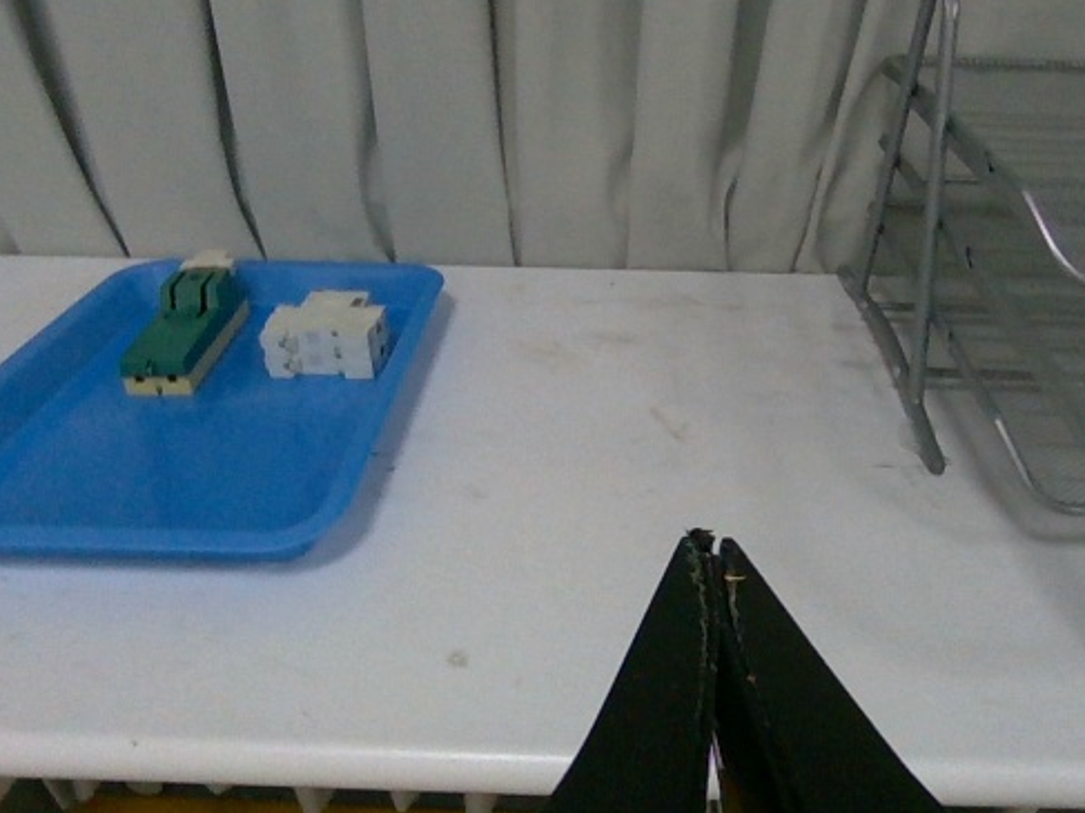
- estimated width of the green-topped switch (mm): 56
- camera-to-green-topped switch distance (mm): 617
